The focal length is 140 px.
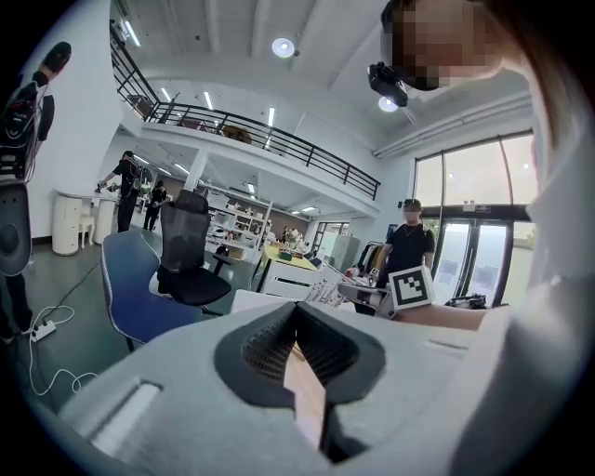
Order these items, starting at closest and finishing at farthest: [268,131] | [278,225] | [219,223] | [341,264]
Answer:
[219,223] < [268,131] < [341,264] < [278,225]

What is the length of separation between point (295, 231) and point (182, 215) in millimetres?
1184

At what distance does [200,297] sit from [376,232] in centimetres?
460.6

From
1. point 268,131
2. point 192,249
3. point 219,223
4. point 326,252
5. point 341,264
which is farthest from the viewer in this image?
point 326,252

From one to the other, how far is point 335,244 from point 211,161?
516.9 centimetres

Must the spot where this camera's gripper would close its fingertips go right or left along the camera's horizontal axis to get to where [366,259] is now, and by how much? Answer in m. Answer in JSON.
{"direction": "right", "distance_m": 1.930}

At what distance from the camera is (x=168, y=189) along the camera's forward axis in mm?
5148

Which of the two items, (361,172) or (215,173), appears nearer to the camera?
(361,172)

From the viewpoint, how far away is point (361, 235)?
4.707 m

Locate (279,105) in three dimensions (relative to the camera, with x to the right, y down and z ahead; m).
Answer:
(-0.589, -4.517, 3.883)

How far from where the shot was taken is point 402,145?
3.319 m

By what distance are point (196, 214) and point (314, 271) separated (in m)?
1.180

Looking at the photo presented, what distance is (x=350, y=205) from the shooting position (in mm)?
3980

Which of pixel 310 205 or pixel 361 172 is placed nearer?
pixel 361 172

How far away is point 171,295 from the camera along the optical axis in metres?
0.749

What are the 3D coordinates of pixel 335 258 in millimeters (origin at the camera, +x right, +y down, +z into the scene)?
(1433, 912, 5026)

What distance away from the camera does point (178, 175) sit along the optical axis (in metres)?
5.210

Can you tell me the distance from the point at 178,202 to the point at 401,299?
1.457m

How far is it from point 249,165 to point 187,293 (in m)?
3.194

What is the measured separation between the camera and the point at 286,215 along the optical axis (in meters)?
7.354

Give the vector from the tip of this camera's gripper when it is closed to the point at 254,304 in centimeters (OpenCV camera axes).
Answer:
(-18.2, 23.8, 42.4)

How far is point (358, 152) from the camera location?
4.234m

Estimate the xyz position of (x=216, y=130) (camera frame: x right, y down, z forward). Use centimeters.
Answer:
(-225.8, -293.1, 311.6)

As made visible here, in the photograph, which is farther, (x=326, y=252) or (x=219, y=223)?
(x=326, y=252)

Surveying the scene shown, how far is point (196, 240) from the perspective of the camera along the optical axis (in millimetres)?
1178

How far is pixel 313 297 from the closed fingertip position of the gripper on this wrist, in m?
0.284

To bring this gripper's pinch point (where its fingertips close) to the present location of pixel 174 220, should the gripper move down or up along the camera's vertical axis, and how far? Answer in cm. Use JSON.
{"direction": "up", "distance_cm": 16.5}
